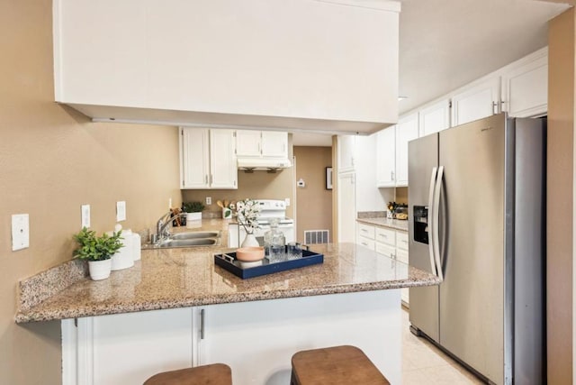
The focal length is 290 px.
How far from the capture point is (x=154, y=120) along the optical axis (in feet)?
4.83

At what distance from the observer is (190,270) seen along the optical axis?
1400 millimetres

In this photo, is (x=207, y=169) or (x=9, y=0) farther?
(x=207, y=169)

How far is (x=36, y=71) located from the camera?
1.04 m

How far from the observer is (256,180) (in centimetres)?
426

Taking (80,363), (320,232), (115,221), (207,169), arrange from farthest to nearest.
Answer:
1. (320,232)
2. (207,169)
3. (115,221)
4. (80,363)

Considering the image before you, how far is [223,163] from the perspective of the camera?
377 centimetres

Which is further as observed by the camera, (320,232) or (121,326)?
(320,232)

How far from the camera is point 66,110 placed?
1210 millimetres

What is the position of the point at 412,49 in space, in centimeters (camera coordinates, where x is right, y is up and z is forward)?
(90, 104, 211)

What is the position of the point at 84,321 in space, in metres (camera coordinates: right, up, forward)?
(-0.82, -0.52, 1.17)

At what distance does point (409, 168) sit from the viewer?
2.67 metres

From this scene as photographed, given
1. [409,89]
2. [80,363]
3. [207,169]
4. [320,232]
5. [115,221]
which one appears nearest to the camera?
[80,363]

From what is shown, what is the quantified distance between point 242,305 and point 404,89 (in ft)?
8.50

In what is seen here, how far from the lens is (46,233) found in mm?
1086

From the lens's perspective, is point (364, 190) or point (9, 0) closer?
point (9, 0)

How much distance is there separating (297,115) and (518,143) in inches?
56.1

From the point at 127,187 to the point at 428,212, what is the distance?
2.22 metres

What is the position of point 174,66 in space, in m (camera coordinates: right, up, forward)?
(-0.49, 0.55, 1.26)

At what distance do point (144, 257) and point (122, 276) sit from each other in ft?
1.35

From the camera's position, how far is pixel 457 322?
214 centimetres

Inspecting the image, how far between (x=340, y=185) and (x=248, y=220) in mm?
3374

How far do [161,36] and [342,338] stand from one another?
1595mm
